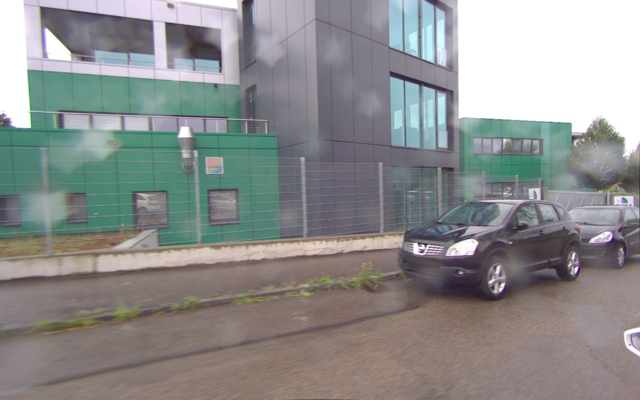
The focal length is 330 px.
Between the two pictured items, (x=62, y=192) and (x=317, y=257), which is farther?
(x=62, y=192)

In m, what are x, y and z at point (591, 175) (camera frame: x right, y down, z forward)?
(23.51, -2.26, 28.67)

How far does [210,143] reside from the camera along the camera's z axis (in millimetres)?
13438

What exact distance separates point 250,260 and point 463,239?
180 inches

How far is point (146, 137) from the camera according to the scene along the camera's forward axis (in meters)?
12.7

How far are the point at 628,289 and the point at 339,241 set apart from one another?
5.75 meters

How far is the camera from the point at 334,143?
41.4 feet

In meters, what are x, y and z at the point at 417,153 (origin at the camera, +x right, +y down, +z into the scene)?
(4.67, -2.32, 16.17)

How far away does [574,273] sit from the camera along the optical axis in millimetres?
6724

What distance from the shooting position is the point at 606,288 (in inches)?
233

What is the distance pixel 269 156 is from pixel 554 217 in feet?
34.7

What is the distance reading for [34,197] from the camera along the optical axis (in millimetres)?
11609

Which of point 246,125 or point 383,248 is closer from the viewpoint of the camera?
point 383,248

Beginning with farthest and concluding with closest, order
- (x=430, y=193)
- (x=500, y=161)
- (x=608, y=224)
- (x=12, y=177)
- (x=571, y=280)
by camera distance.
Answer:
(x=500, y=161) > (x=12, y=177) > (x=430, y=193) > (x=608, y=224) > (x=571, y=280)

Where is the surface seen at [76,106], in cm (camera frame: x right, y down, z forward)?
(-1236, -463, 1648)

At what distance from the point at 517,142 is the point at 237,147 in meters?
34.0

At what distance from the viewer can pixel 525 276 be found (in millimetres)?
6757

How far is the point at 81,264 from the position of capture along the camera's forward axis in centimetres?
601

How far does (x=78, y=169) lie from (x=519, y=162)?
113ft

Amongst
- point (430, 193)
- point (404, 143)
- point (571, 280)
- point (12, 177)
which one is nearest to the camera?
point (571, 280)

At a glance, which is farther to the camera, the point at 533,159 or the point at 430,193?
the point at 533,159

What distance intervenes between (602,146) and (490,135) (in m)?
8.68

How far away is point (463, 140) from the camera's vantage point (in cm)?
2951
